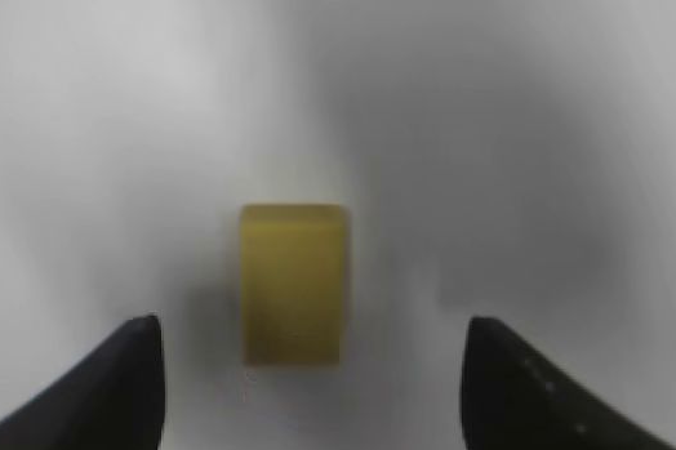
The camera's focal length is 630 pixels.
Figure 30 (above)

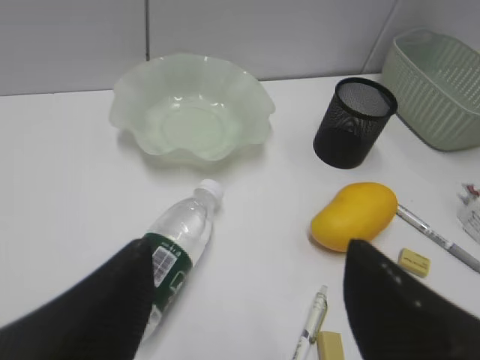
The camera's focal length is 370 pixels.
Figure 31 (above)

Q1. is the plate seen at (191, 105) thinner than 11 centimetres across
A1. no

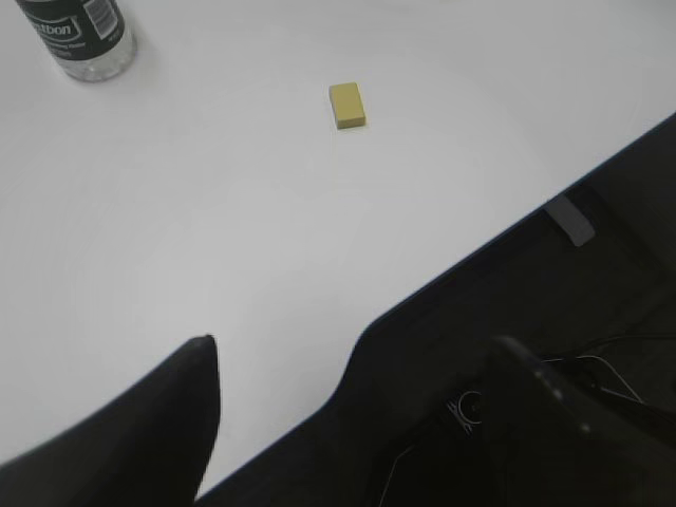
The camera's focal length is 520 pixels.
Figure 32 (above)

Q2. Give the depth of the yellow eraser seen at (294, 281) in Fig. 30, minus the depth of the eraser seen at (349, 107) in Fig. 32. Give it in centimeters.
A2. -24.6 centimetres

